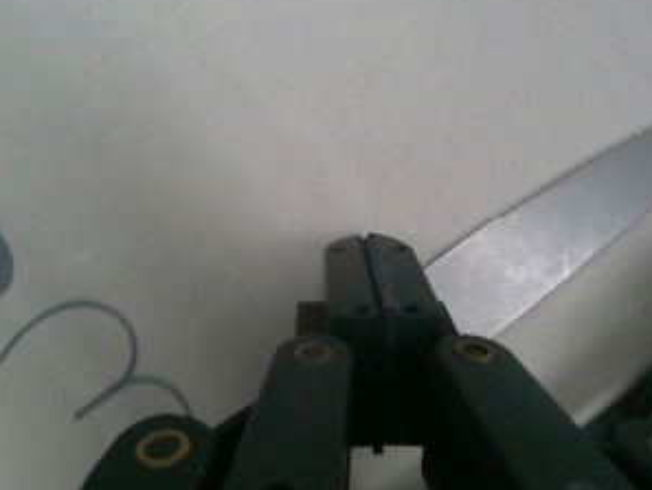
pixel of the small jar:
Not visible
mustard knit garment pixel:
Not visible
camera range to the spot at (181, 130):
113 mm
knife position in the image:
(567, 231)
